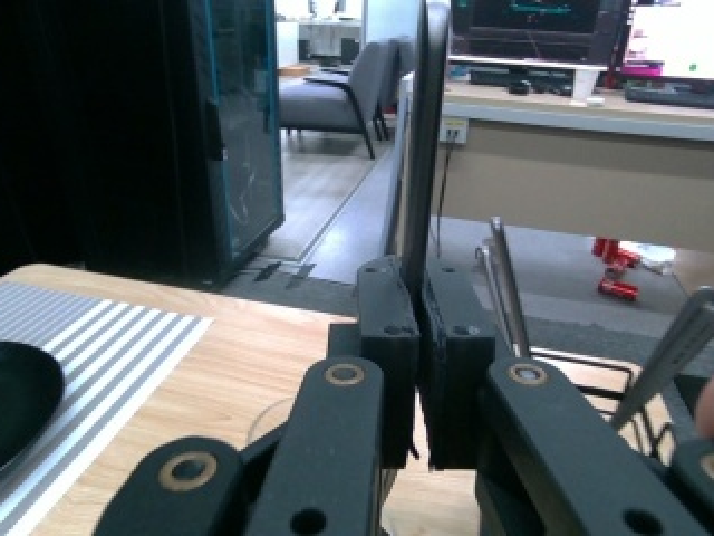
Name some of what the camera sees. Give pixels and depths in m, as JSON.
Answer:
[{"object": "thin upright utensil handle", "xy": [425, 146], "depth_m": 0.085}]

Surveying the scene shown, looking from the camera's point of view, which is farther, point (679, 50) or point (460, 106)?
point (679, 50)

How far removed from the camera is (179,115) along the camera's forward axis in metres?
1.408

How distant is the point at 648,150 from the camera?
1.444 m

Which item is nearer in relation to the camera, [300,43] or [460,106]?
[460,106]

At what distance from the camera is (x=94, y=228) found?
158.3cm

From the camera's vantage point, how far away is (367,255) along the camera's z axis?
2158 millimetres

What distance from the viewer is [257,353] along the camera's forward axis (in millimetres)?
522

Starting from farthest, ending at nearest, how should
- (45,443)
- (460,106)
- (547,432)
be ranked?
1. (460,106)
2. (45,443)
3. (547,432)

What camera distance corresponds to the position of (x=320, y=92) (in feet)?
10.683

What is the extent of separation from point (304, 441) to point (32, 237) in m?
1.701

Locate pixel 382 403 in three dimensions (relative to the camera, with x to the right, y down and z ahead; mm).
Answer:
(4, 19, 66)

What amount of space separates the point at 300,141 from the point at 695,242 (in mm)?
2846

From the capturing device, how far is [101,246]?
1625 millimetres

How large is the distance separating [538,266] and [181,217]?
4.832 ft

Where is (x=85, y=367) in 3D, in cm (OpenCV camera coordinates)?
(-27.4, 10.1, 49.3)

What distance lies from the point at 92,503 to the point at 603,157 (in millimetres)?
1567

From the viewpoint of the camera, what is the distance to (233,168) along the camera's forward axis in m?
1.753
